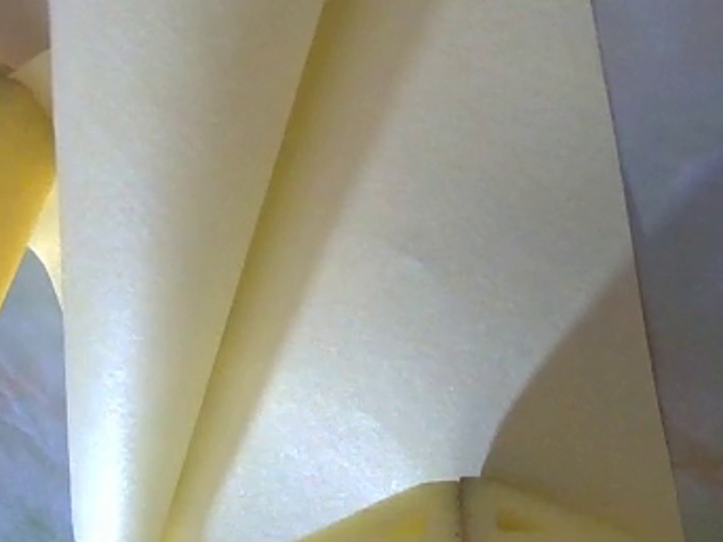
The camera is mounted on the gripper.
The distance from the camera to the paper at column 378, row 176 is 8.5 cm.
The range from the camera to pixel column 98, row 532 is 14.5 cm.
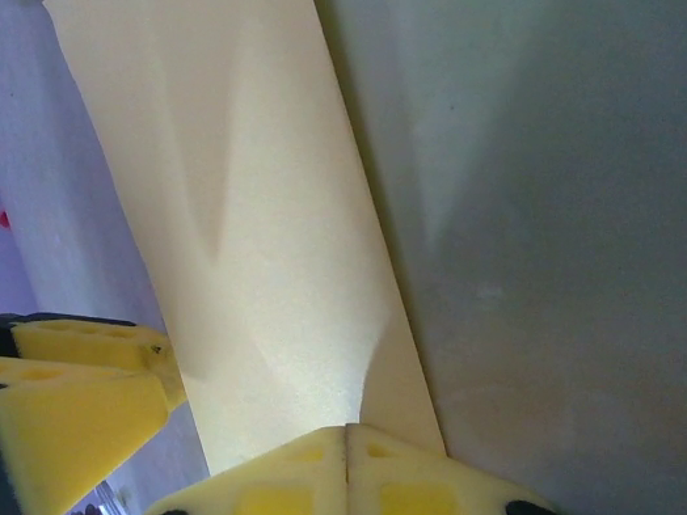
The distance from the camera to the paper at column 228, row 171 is 10.2 cm.
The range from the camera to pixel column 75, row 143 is 20.3 cm.
